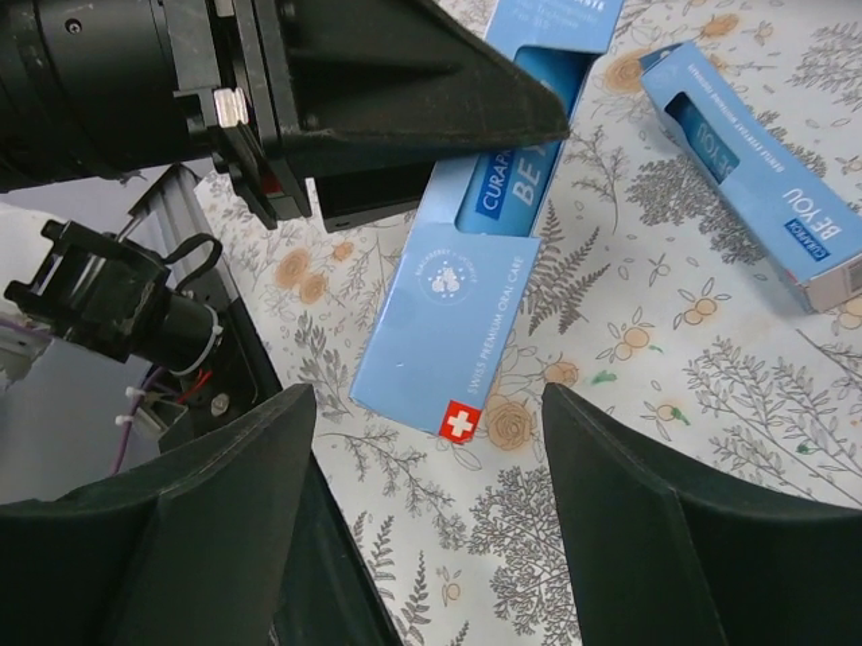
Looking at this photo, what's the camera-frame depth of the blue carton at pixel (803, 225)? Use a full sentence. Looking through the camera, the blue carton at pixel (803, 225) is about 8.7 inches away.
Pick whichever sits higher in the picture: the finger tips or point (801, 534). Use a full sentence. In the picture, the finger tips appear higher than point (801, 534).
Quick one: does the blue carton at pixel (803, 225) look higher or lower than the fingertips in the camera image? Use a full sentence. In the camera image, the blue carton at pixel (803, 225) appears higher than the fingertips.
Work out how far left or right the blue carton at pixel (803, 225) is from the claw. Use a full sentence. The TCP must translate sideways to align with the blue carton at pixel (803, 225), by 6.2 inches right.
